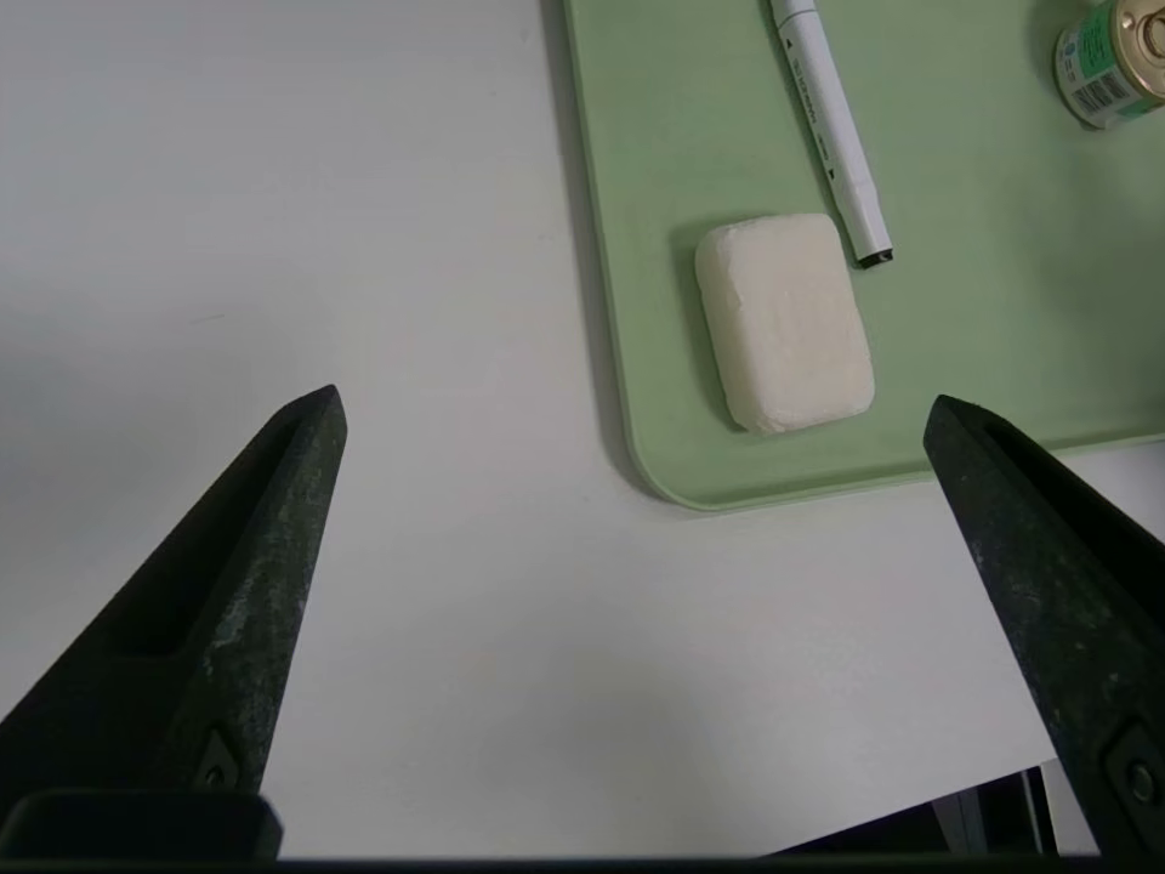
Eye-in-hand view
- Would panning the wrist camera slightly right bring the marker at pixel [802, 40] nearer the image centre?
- yes
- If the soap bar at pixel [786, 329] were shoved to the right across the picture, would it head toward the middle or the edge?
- the edge
